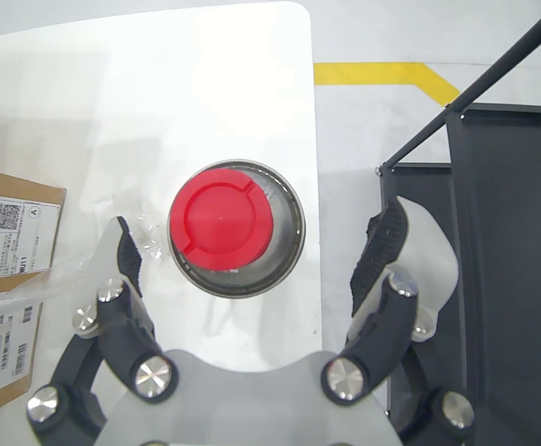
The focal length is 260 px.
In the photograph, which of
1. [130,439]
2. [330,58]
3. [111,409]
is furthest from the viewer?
[330,58]

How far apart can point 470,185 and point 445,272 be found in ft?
1.75

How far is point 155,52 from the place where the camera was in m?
0.29

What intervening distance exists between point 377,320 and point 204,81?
1.024 ft

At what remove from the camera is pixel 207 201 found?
0.248 ft

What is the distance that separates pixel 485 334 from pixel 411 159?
66.2cm

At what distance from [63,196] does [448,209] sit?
1000 mm

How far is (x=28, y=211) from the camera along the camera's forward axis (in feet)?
0.78

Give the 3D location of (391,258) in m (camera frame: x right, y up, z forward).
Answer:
(0.039, -0.012, 0.084)

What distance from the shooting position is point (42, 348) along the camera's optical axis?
0.27 metres

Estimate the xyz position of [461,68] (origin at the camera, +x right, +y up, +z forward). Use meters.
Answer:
(0.776, 0.624, 0.953)

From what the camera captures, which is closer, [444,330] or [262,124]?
[262,124]

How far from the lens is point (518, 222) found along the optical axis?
47.2 cm

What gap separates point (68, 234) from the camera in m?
0.28

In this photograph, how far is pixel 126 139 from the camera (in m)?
0.29

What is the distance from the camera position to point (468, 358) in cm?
44.6

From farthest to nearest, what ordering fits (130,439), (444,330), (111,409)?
(444,330) → (111,409) → (130,439)

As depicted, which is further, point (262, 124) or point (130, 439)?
point (262, 124)

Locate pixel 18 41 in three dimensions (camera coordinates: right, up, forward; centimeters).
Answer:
(-36.9, 26.4, 30.4)

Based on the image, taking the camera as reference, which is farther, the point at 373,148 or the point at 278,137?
the point at 373,148

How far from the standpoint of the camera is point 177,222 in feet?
0.25

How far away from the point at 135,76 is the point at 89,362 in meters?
0.34

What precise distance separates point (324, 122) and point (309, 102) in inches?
29.36
